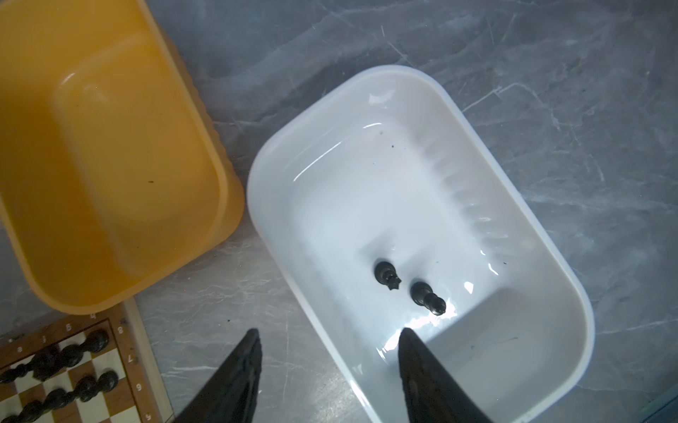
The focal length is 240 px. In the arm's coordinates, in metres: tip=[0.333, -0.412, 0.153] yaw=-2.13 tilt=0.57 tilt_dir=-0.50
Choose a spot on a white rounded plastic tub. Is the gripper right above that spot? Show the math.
White rounded plastic tub: pixel (378, 179)
Where the gripper would land: (333, 281)
Offset right in the image ≈ 0.043 m
Offset up in the image ≈ 0.089 m
Image right, in the arm's axes = (cos(yaw), sin(yaw)) = (cos(-2.13), sin(-2.13)) = (-0.531, -0.848)
Image up, in the arm's axes = (-sin(yaw), cos(yaw)) = (0.848, -0.531)
Move = offset right × image right + offset up × image up = 0.043 × (-0.531, -0.848) + 0.089 × (0.848, -0.531) = (0.053, -0.084) m
Target = tip + move = (0.333, -0.412) + (0.053, -0.084) = (0.386, -0.496) m
Distance to move = √(0.053² + (-0.084)²) = 0.099 m
Lined up (within 0.02 m)? 0.099 ≥ 0.02, so no
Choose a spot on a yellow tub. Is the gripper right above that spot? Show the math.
Yellow tub: pixel (121, 188)
Where the gripper would land: (333, 281)
Offset right in the image ≈ -0.213 m
Offset up in the image ≈ 0.085 m
Image right, in the arm's axes = (cos(yaw), sin(yaw)) = (cos(-2.13), sin(-2.13)) = (-0.531, -0.848)
Image up, in the arm's axes = (-sin(yaw), cos(yaw)) = (0.848, -0.531)
Move = offset right × image right + offset up × image up = -0.213 × (-0.531, -0.848) + 0.085 × (0.848, -0.531) = (0.185, 0.135) m
Target = tip + move = (0.333, -0.412) + (0.185, 0.135) = (0.518, -0.277) m
Distance to move = √(0.185² + 0.135²) = 0.229 m
Lined up (within 0.02 m)? 0.229 ≥ 0.02, so no
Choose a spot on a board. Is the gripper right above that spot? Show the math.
Board: pixel (137, 403)
Where the gripper would land: (333, 281)
Offset right in the image ≈ -0.177 m
Offset up in the image ≈ -0.100 m
Image right, in the arm's axes = (cos(yaw), sin(yaw)) = (cos(-2.13), sin(-2.13)) = (-0.531, -0.848)
Image up, in the arm's axes = (-sin(yaw), cos(yaw)) = (0.848, -0.531)
Move = offset right × image right + offset up × image up = -0.177 × (-0.531, -0.848) + (-0.100) × (0.848, -0.531) = (0.009, 0.203) m
Target = tip + move = (0.333, -0.412) + (0.009, 0.203) = (0.342, -0.209) m
Distance to move = √(0.009² + 0.203²) = 0.203 m
Lined up (within 0.02 m)? 0.203 ≥ 0.02, so no
